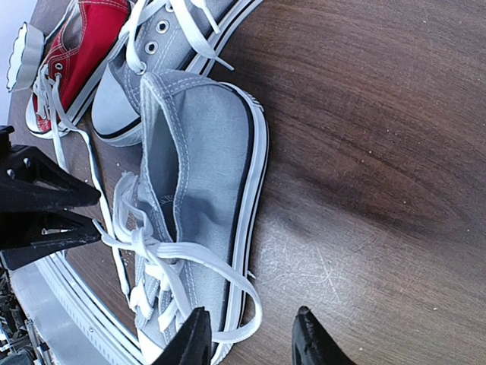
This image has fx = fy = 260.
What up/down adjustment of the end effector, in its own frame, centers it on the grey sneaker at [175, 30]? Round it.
Up: 12 cm.
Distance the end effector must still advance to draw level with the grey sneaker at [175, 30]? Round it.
11 cm.
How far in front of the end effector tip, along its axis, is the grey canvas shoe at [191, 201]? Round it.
7 cm.
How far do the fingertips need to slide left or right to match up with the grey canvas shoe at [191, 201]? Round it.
Left: 3 cm.
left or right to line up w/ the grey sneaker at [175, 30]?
Left.
